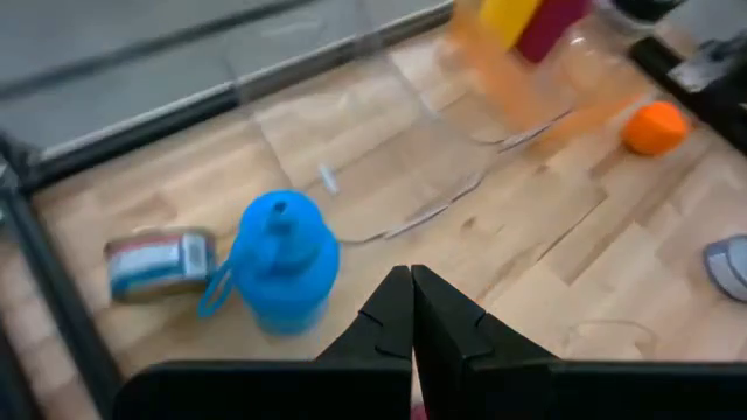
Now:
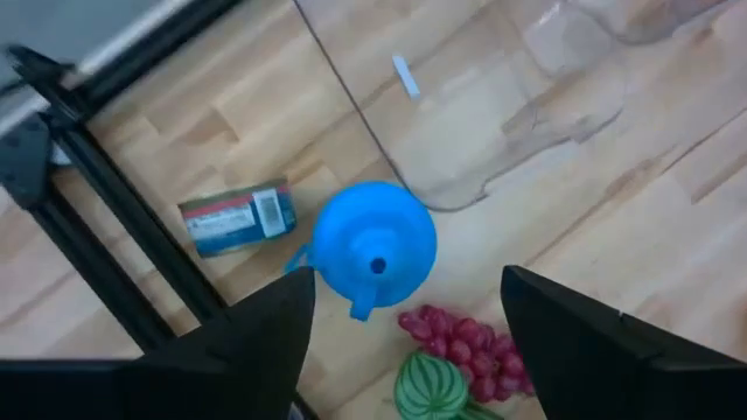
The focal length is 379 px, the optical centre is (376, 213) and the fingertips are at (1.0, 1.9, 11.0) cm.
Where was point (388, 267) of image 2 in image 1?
[288, 209]
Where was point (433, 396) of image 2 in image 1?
out of view
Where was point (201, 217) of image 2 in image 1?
[127, 251]
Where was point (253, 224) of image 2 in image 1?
[177, 261]
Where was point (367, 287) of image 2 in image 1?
[268, 240]
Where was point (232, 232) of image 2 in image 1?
[155, 266]
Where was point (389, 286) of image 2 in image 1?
[291, 246]
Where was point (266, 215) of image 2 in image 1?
[191, 254]
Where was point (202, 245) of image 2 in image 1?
[120, 279]
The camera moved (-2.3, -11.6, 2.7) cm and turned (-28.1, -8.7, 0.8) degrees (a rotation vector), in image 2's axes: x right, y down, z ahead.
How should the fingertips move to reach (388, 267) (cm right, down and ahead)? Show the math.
In image 1: (288, 209)
Lens distortion: small
Corrected for the turn = (288, 209) rotated by (28.1, 8.7, -0.8) degrees = (339, 9)
Disparity in y = 9 - 267 = -258 px
Pixels from centre = 9 - 213 = -204 px
Depth = (focal length · move down - pixels from centre · move ahead) / disparity = (379 · (-11.6) - (-204) · 2.7) / (-258) = (-4396.4 - (-550.8)) / (-258) = -3845.6 / (-258) = 14.9 cm
Right of the camera = (x - centre x) · depth / focal length = (388 - 376) · 14.9 / 379 = 0.5 cm
Down from the camera = (y - centre y) · depth / focal length = (267 - 213) · 14.9 / 379 = 2.1 cm
Offset = (right, down, depth) - fingertips = (0.5, 2.1, 14.9) - (1.0, 1.9, 11.0) = (-0.5, 0.2, 3.9) cm
Is that point where the fingertips would close? no
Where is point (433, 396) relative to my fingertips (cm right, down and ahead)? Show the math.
In image 1: out of view, so can't triangulate
Estimated depth ≈ 28.5 cm
Right of the camera = (x - centre x) · depth / focal length = (433 - 376) · 28.5 / 379 = 4.3 cm
Down from the camera = (y - centre y) · depth / focal length = (396 - 213) · 28.5 / 379 = 13.8 cm
Offset = (right, down, depth) - fingertips = (4.3, 13.8, 28.5) - (1.0, 1.9, 11.0) = (3.3, 11.9, 17.5) cm
Is that point where the fingertips would close? no
